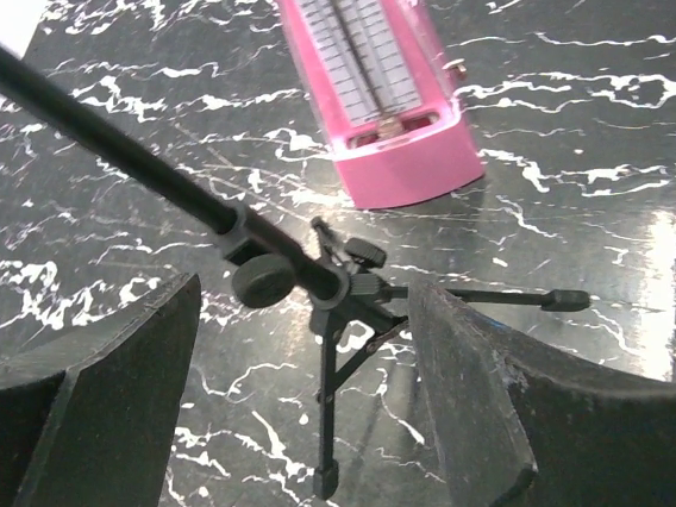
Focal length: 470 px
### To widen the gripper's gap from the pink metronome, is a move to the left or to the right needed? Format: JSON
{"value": "left"}

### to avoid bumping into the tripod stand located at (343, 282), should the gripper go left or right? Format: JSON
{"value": "left"}

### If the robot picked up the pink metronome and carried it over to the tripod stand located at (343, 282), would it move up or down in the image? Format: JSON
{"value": "down"}

